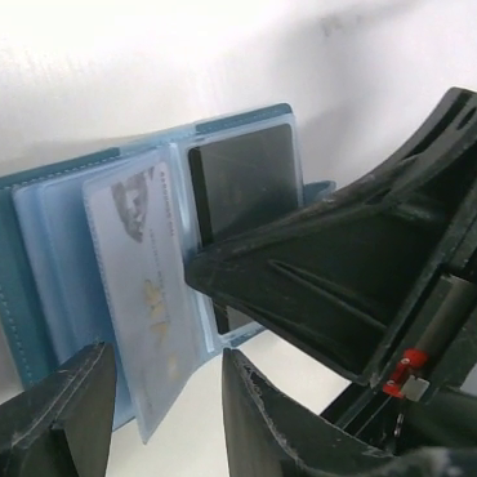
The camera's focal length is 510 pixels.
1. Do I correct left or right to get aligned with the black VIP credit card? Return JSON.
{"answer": "right"}
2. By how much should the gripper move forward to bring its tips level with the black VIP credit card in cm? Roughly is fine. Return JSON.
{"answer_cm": 9}
